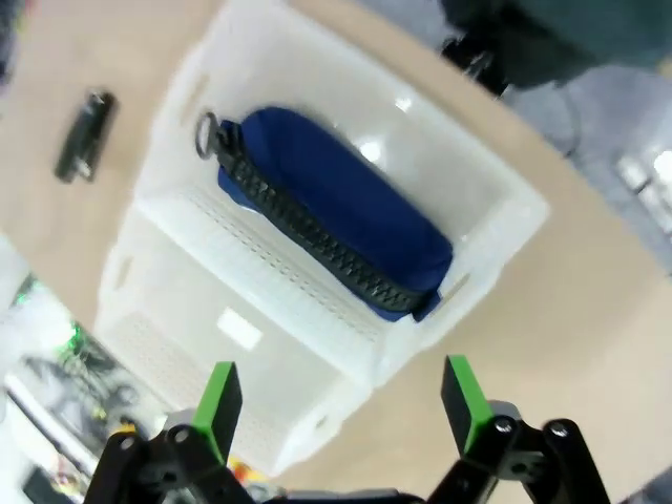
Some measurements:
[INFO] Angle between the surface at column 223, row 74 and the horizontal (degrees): 82
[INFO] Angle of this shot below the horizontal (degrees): 66
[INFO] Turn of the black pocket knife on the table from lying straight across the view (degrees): 58
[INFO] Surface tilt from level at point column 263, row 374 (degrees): 0
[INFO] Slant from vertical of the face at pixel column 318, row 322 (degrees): 8
